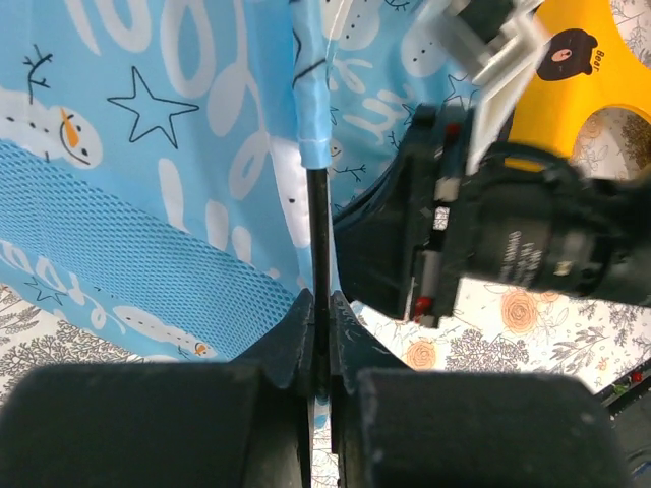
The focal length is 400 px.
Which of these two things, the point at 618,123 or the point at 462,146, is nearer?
the point at 462,146

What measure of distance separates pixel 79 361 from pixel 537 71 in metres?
0.43

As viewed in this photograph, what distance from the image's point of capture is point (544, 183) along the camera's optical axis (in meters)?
0.17

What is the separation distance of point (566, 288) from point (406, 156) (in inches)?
3.65

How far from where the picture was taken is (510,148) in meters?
0.16

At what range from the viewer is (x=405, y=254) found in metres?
0.18

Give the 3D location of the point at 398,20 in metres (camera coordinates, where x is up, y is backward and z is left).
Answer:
(0.168, -0.292, -0.053)

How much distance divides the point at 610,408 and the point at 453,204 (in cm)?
35.7

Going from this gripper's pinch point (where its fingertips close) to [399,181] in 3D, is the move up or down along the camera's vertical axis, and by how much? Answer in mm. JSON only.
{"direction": "up", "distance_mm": 48}

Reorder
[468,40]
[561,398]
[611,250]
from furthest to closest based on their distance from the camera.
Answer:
[611,250], [468,40], [561,398]

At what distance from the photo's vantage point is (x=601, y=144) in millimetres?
395

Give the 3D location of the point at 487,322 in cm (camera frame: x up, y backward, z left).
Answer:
(-6.5, -34.4, -14.0)

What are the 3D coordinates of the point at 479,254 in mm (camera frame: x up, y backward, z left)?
(-3, -174, -67)

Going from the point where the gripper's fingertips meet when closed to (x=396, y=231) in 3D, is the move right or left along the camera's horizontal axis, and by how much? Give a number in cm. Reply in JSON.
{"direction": "right", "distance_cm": 3.4}

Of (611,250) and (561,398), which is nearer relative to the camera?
(561,398)

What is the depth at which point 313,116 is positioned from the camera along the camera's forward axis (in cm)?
7.6

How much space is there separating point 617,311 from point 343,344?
413 millimetres

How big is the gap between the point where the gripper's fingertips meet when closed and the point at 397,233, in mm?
56

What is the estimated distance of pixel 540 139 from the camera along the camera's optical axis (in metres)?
0.34

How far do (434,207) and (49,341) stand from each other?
0.25 metres

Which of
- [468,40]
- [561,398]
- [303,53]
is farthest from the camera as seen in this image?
[468,40]

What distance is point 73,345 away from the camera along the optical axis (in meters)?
0.25

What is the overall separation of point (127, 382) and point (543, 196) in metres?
0.17

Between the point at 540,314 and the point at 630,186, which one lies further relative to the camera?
the point at 540,314

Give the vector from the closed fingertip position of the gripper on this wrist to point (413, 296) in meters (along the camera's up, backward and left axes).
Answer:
(-0.005, -0.048, -0.045)

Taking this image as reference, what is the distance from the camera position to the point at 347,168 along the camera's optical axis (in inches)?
11.76

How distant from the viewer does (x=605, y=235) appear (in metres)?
0.16
